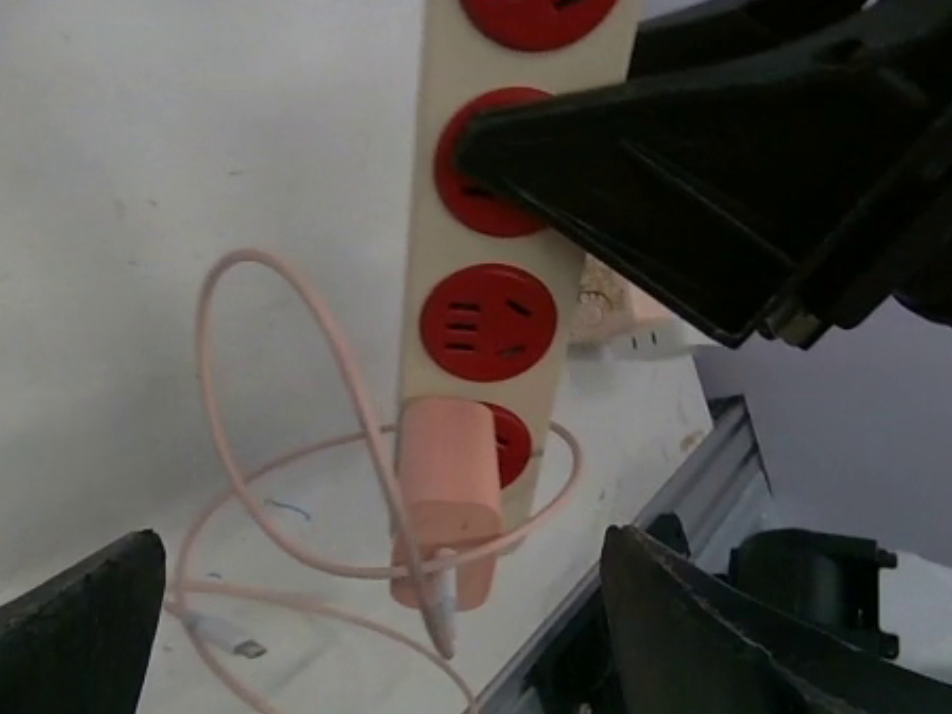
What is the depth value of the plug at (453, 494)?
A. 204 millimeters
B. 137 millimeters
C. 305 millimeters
A

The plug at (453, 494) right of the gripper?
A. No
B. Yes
B

